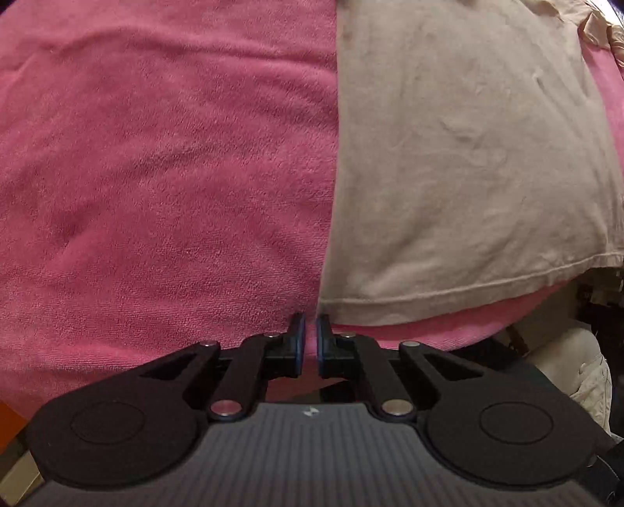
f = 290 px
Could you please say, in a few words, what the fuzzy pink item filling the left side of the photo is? A pink towel-like cloth
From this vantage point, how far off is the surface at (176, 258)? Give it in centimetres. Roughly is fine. 14 cm
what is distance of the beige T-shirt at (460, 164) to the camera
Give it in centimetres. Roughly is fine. 17 cm
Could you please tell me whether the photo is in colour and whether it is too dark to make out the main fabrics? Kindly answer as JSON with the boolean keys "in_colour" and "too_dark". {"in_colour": true, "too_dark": false}
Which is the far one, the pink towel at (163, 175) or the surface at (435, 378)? the pink towel at (163, 175)
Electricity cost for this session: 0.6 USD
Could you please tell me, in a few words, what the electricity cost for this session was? 0.6 USD
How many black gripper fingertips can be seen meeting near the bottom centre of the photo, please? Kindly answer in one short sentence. There are two gripper fingertips.
